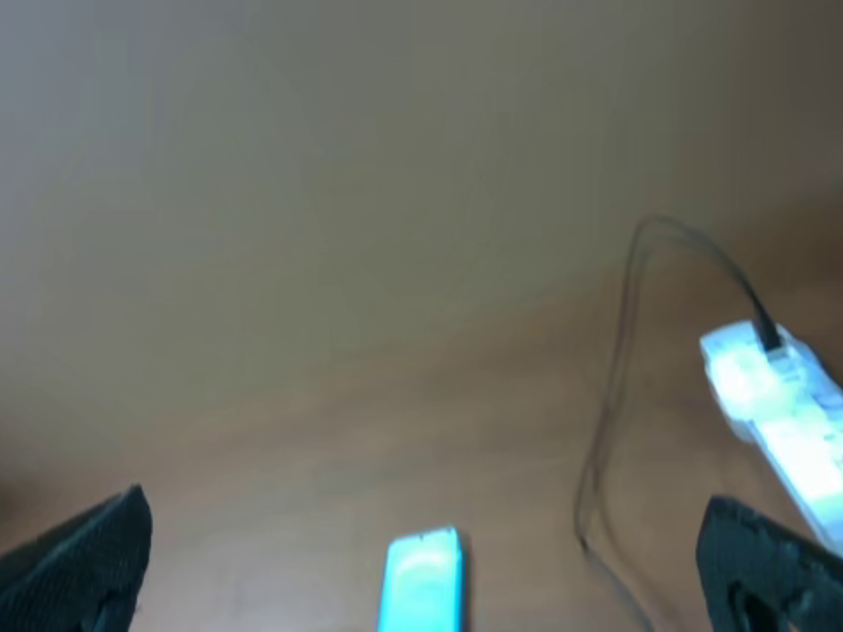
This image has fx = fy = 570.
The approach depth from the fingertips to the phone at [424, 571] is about 0.261 metres.
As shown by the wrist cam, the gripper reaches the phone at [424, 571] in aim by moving down.
